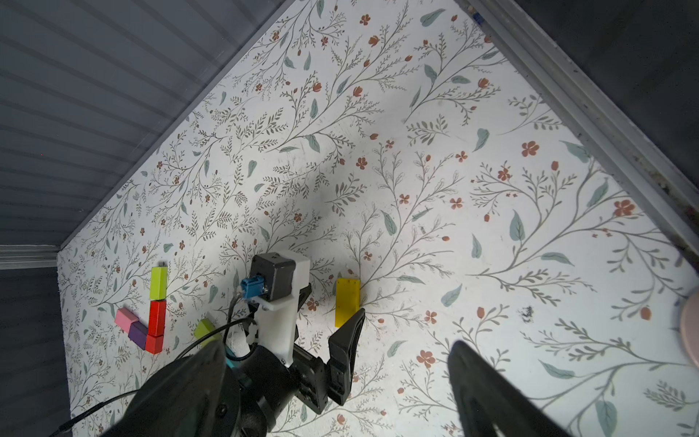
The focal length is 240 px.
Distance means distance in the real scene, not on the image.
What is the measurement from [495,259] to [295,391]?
0.827 feet

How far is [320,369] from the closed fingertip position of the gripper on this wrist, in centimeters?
17.3

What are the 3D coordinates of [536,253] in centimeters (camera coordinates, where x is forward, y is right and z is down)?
(26.4, 21.4, 4.0)

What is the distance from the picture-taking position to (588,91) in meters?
0.271

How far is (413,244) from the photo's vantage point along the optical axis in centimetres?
31.7

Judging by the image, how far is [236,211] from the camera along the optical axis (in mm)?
449

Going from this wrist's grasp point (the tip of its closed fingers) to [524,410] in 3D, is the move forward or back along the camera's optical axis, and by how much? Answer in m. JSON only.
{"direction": "back", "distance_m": 0.034}

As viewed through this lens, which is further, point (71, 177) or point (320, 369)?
point (71, 177)

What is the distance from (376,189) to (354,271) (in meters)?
0.113

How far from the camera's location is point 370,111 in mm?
361

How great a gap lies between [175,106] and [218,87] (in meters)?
0.150

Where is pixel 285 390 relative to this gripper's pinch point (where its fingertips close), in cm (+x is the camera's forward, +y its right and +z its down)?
(13.3, -5.0, 10.3)

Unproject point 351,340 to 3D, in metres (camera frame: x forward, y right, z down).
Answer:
(0.241, 0.013, 0.117)

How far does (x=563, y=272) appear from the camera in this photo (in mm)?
253

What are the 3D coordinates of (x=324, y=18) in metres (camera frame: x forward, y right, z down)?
(0.414, -0.024, -0.308)

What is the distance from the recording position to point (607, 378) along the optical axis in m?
0.232

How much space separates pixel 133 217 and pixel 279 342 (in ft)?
1.844

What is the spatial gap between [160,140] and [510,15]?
27.61 inches

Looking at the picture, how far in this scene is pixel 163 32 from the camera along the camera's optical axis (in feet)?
1.471

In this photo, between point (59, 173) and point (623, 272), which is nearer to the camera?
point (623, 272)

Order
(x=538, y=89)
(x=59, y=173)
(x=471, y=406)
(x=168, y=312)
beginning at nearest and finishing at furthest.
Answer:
(x=471, y=406) → (x=538, y=89) → (x=168, y=312) → (x=59, y=173)

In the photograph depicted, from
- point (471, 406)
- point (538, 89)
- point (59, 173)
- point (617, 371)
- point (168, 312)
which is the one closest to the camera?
point (471, 406)

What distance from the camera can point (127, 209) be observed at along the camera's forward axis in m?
0.593

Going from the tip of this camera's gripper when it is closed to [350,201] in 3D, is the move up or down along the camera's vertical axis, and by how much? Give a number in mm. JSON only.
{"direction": "up", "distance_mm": 67}

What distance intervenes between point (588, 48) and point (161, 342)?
0.788 m

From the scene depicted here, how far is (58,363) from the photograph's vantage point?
2.100 ft
